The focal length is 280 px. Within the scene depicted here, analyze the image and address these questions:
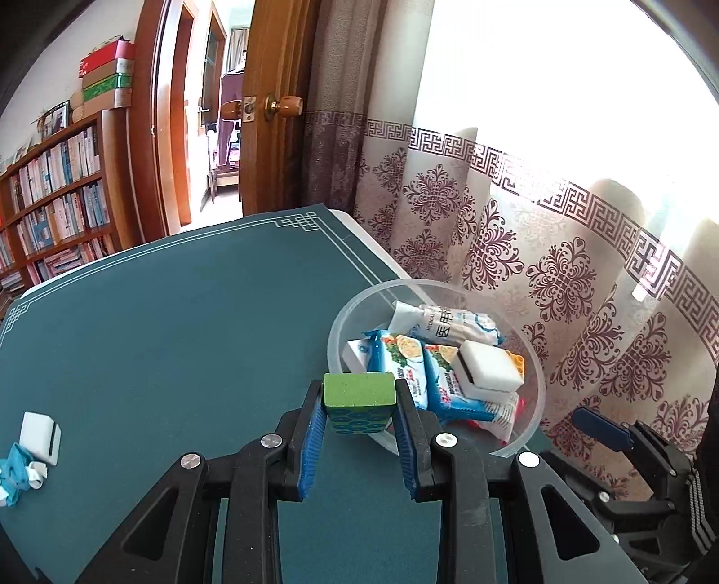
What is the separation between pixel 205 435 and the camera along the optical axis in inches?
7.65

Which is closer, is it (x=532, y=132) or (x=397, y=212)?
(x=532, y=132)

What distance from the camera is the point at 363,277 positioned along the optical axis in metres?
0.379

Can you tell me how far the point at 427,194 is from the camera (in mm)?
545

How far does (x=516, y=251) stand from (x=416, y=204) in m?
0.297

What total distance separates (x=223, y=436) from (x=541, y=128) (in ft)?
1.666

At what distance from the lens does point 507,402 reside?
220 millimetres

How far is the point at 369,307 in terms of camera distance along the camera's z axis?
301 mm

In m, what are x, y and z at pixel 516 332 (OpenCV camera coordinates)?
(0.183, 0.019, 0.292)

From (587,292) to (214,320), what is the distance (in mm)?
493

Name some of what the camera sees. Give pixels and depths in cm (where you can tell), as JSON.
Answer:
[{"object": "green block", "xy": [360, 398], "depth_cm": 10.5}, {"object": "blue-and-white cloth", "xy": [18, 472]}, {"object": "clear plastic bowl", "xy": [537, 391]}]

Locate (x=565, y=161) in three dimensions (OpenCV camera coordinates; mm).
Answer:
(261, -199, 243)

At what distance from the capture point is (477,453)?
0.070 metres

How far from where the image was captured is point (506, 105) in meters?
0.289

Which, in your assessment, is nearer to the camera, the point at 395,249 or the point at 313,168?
the point at 395,249

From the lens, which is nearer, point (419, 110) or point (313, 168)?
point (419, 110)

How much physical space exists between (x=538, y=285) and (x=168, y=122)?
1.632 m

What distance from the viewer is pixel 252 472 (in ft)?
0.204
